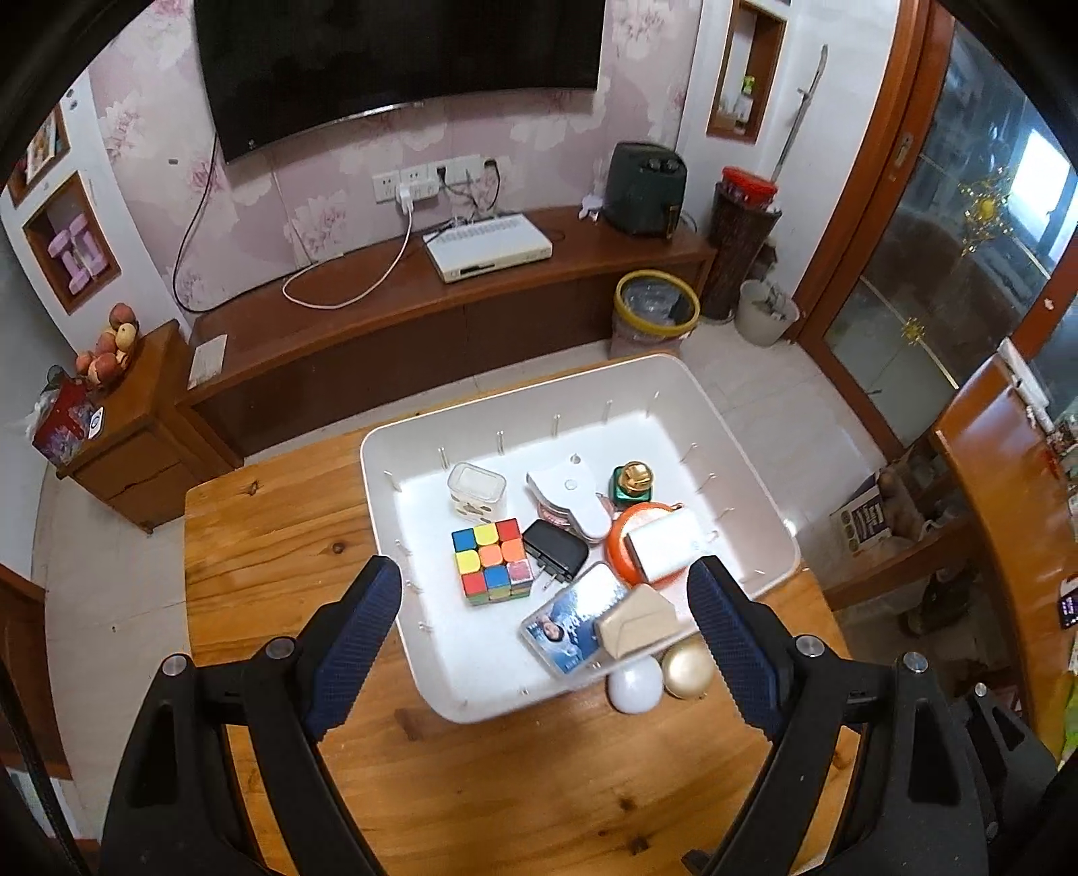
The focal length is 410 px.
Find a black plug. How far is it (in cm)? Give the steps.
Position in the image: (555, 550)
Endpoints: (540, 568), (566, 530)
Span in the image = √((566 - 540)² + (568 - 530)²) = 46 px
Actual span ≈ 4.0 cm
Distance from the camera = focal length × actual span / span in the image = 410 × 4.0 / 46 = 35.7 cm
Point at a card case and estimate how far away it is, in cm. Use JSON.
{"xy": [572, 623], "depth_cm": 30.0}
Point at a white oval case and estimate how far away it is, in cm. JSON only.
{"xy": [633, 684], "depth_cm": 29.2}
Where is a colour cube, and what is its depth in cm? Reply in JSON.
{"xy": [489, 559], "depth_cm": 31.0}
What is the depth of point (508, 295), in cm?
108.5
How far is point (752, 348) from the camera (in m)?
1.494
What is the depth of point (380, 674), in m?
0.303
